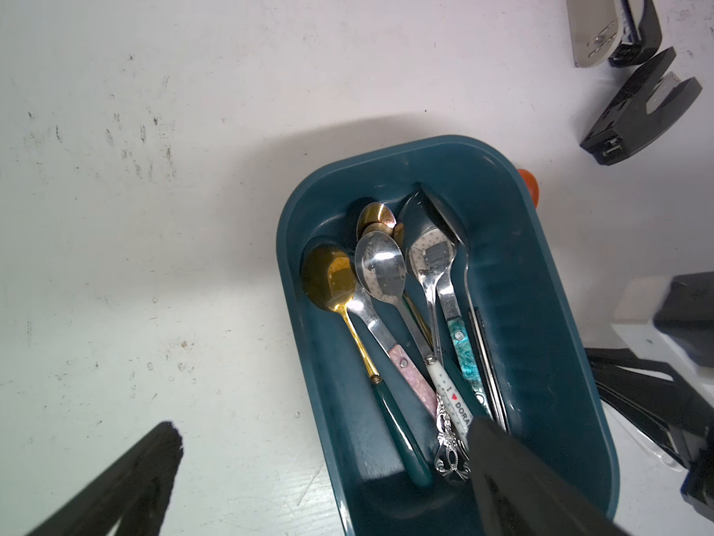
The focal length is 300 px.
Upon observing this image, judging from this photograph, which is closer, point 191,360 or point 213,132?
point 191,360

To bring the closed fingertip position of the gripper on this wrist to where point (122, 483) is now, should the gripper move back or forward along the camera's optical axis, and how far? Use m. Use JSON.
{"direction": "back", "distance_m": 0.029}

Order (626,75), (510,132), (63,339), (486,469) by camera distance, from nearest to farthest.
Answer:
(486,469), (63,339), (510,132), (626,75)

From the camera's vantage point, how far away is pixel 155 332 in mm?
211

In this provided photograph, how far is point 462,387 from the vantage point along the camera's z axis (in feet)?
0.75

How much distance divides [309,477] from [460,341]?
14.8cm

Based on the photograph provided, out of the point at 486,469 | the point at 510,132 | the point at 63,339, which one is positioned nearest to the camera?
the point at 486,469

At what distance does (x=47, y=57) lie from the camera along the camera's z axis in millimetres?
217

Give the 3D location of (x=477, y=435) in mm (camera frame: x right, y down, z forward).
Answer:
(37, 50, 100)

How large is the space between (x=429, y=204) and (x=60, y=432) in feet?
1.01

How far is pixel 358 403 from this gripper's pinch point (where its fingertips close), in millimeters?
146

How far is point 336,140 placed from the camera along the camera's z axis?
0.838 ft

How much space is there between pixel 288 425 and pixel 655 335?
0.22 metres

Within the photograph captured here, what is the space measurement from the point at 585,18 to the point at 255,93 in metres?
0.32

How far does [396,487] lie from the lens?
230 millimetres

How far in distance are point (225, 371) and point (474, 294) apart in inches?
8.06

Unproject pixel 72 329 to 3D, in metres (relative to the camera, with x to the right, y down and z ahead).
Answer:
(-0.208, 0.042, 0.200)

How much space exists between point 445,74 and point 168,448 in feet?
1.06

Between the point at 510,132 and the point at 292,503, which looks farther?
the point at 510,132

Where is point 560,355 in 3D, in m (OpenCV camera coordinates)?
(0.130, 0.053, 0.209)

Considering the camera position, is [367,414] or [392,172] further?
[367,414]

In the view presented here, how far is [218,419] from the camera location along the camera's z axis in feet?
0.70

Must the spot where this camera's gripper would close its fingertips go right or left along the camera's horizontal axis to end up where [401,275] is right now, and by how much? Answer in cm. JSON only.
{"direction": "right", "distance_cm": 4.1}

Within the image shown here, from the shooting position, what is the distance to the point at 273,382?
8.83 inches

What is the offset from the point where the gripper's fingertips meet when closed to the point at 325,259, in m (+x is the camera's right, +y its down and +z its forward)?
(-0.015, -0.055, 0.132)

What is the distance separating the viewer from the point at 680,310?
158mm

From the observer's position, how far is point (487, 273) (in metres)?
0.25
